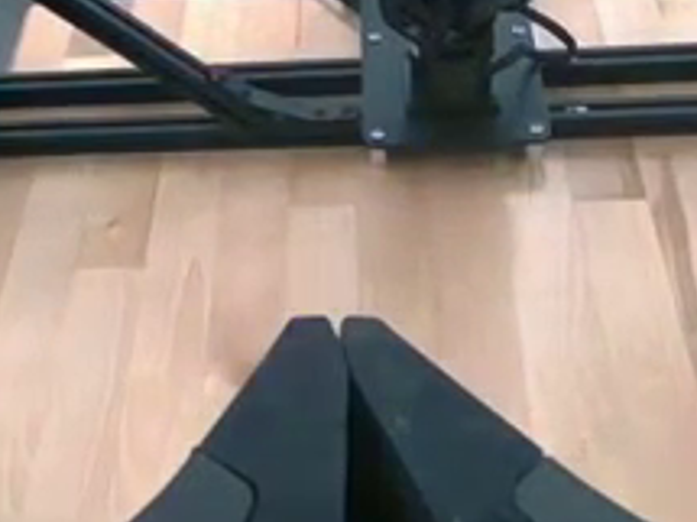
<question>Is the surface at <614, 338> more than 50in from where the picture was taken?</question>
<answer>no</answer>
<question>Is the surface at <244, 322> more than 30in from where the picture was taken?</question>
<answer>no</answer>
<question>Is the surface at <108, 436> more than 44in from where the picture was taken?</question>
<answer>no</answer>
